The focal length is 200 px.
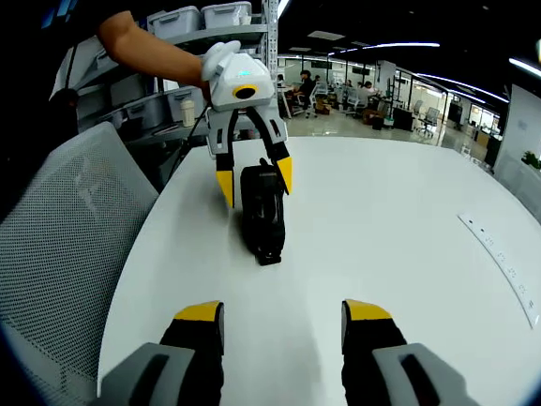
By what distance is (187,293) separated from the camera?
0.184 m

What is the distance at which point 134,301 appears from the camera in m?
0.168

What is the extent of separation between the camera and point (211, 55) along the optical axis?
0.171 meters

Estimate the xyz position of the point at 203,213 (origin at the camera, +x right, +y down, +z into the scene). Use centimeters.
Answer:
(-10.5, 1.6, 30.0)

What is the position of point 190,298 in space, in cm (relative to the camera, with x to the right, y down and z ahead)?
(-8.5, 9.9, 17.9)

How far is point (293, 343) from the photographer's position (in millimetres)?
140

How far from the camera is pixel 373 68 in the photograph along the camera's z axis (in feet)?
14.779

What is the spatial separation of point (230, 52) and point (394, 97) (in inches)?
232.41

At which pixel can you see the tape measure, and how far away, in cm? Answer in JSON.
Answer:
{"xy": [262, 212], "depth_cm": 20.5}

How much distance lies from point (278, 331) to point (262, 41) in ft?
5.100

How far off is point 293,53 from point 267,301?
21.894 feet

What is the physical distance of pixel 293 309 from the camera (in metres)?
0.168

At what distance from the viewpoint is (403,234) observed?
23.7 centimetres

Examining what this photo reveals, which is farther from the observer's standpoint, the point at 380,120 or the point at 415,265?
the point at 380,120

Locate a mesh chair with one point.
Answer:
[47,278]

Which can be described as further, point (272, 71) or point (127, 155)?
point (272, 71)

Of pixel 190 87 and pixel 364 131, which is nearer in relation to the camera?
pixel 190 87

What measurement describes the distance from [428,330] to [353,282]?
106mm

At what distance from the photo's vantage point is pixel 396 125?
155.51 inches
